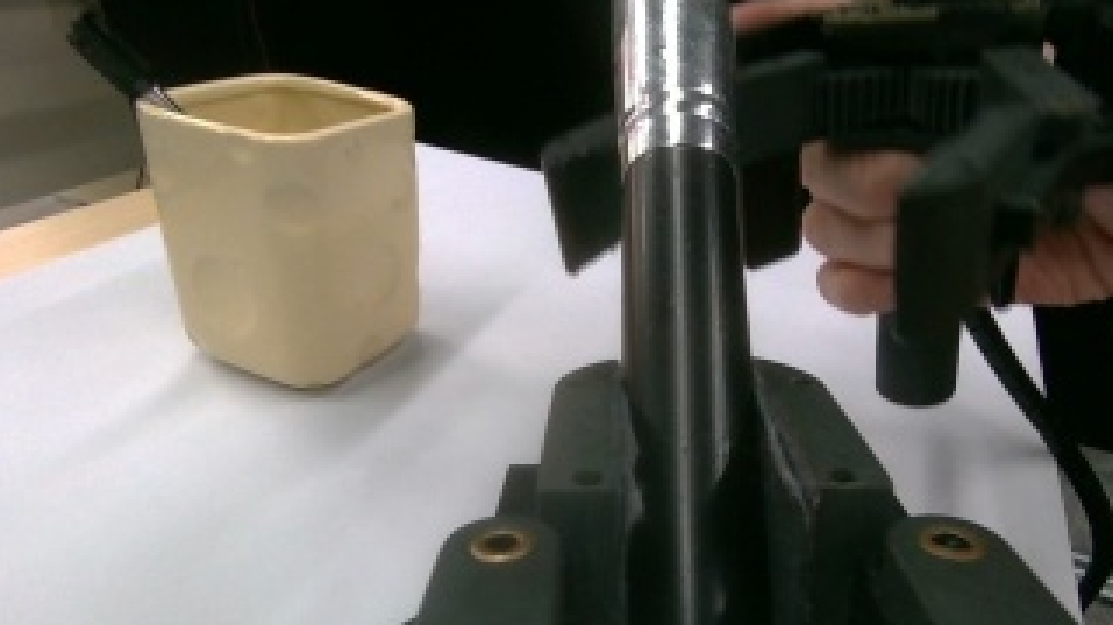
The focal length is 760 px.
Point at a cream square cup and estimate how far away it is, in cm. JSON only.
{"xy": [284, 151], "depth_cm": 25.8}
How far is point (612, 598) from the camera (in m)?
0.074
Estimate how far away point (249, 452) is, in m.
0.282
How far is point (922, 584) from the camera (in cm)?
6.3
